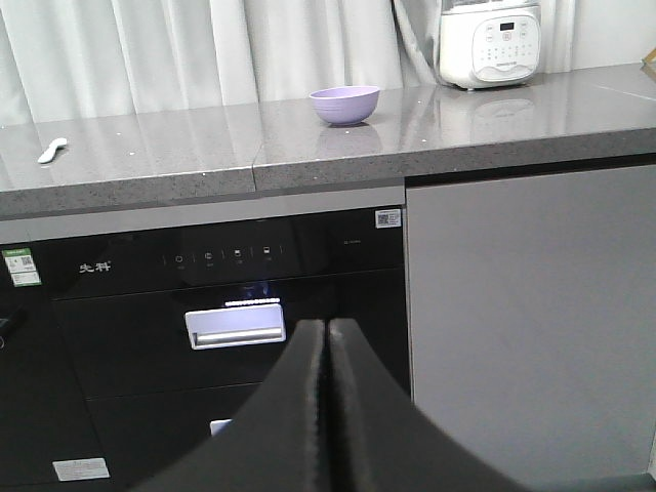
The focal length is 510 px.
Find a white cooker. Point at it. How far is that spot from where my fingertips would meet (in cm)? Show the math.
Where the fingertips would meet: pixel (327, 358), depth ≈ 12.0 cm
White cooker: pixel (489, 43), depth ≈ 109.3 cm
Ahead = object depth − fingertip depth = 109.3 − 12.0 = 97.3 cm
Right of the fingertips ≈ 34.3 cm
Down from the fingertips ≈ -42.7 cm
Straight-line distance = √(ahead² + right² + down²) = √(97.3² + 34.3² + (-42.7)²) = 111.7 cm
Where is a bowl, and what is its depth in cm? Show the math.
Position in the image: (345, 103)
Edges: (313, 106), (376, 106)
Apparent span = 376 − 313 = 63 px
Actual span ≈ 11.6 cm
Depth = focal length × actual span / apparent span = 510 × 11.6 / 63 = 93.9 cm
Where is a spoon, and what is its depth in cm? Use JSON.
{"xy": [51, 151], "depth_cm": 94.9}
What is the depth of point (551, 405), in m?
0.954
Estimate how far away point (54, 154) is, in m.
0.947
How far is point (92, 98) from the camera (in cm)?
134.2
